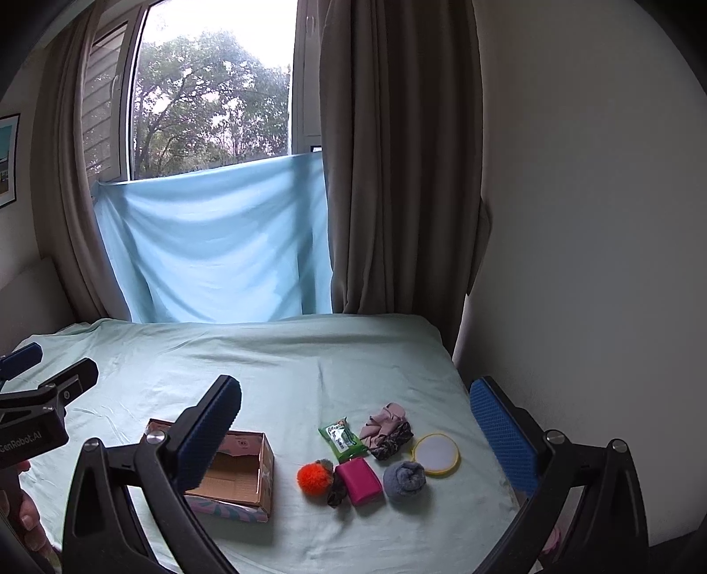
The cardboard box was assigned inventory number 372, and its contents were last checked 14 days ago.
Please verify whether the lens is less than 90cm from the grey rolled sock at pixel x=404, y=480.
yes
Any idea how far the dark scrunchie at pixel x=337, y=497 is from the green wipes packet at pixel x=343, y=437? No need to be exact.
about 15cm
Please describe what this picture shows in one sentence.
Black grippers with blue pads are positioned over a bed with a pale green sheet, on which an open cardboard box and a group of small colourful items lie before a curtained window.
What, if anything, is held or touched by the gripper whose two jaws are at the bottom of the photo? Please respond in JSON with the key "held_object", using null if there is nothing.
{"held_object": null}
How far back from the lens is the open cardboard box at pixel x=241, y=475? No need to be exact.
about 45cm
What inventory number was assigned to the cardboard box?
The cardboard box was assigned inventory number 372.
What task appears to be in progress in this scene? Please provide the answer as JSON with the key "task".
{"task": "apparently sorting or packing small items on a bed into an open box"}
